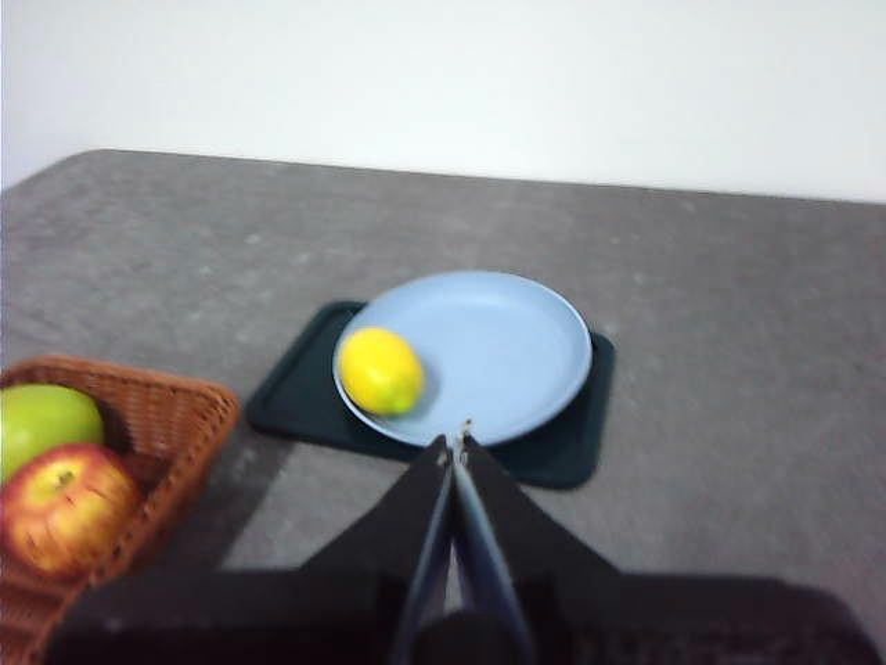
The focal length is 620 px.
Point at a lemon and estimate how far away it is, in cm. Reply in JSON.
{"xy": [380, 367], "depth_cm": 44.0}
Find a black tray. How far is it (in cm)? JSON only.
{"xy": [296, 402], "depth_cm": 49.0}
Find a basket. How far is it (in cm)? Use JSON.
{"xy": [168, 423], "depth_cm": 44.5}
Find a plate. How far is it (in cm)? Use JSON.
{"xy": [500, 342], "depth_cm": 51.8}
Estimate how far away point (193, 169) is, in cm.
87.7
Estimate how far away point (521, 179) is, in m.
0.78
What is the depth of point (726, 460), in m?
0.42
